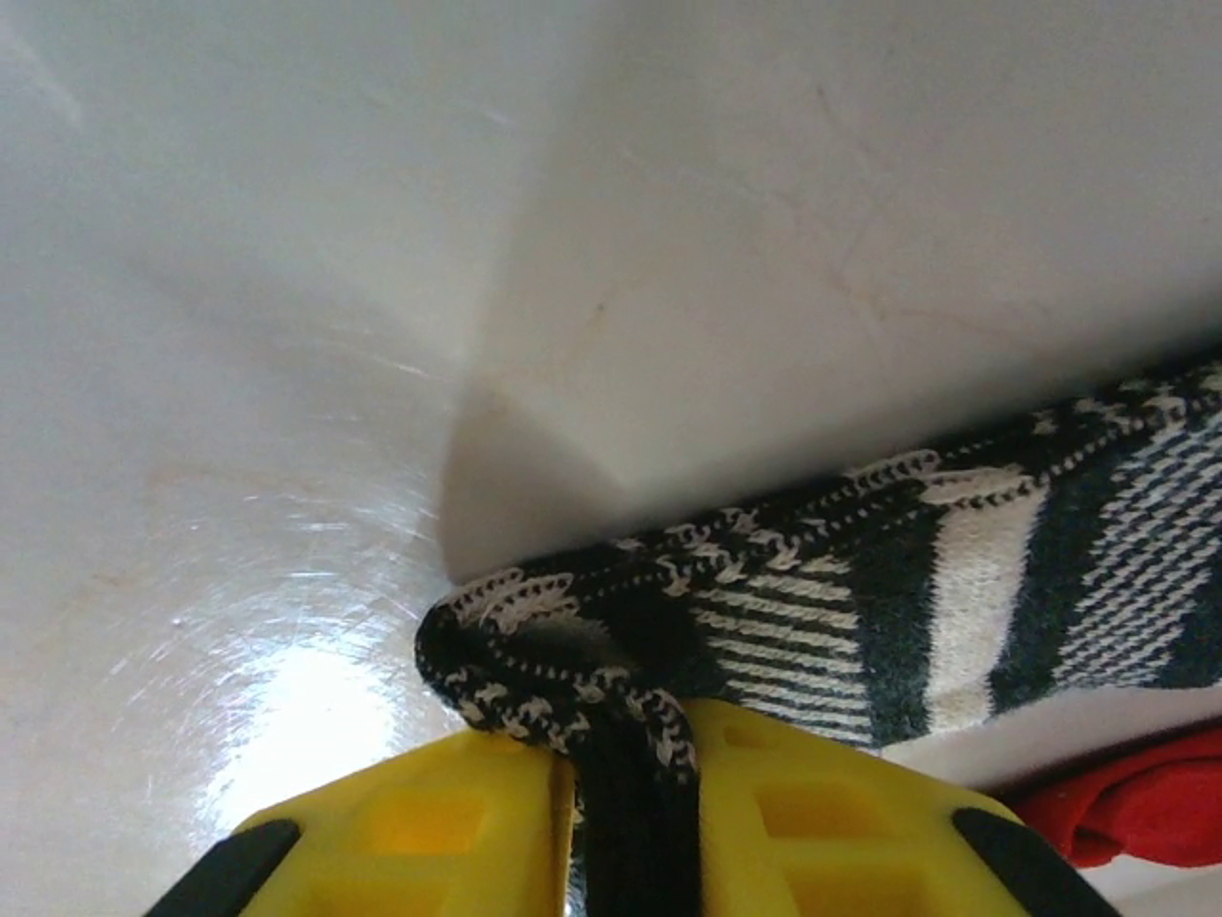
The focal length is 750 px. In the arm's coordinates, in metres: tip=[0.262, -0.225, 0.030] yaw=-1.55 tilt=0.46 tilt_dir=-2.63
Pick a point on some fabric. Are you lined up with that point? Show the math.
Fabric: pixel (1148, 803)
Spot straight below the gripper: (601, 645)
Offset right in the image ≈ 0.139 m
Offset up in the image ≈ -0.117 m
Image right, in the arm's axes = (cos(yaw), sin(yaw)) = (cos(-1.55), sin(-1.55)) = (0.021, -1.000)
Image up, in the arm's axes = (-sin(yaw), cos(yaw)) = (1.000, 0.021)
Move = offset right * image right + offset up * image up = 0.139 * (0.021, -1.000) + (-0.117) * (1.000, 0.021) = (-0.114, -0.141) m
Target = tip + move = (0.262, -0.225) + (-0.114, -0.141) = (0.148, -0.366) m
Length of the move = sqrt((-0.114)^2 + (-0.141)^2) = 0.181 m
Lined up (within 0.02 m)? 0.181 >= 0.02, so no
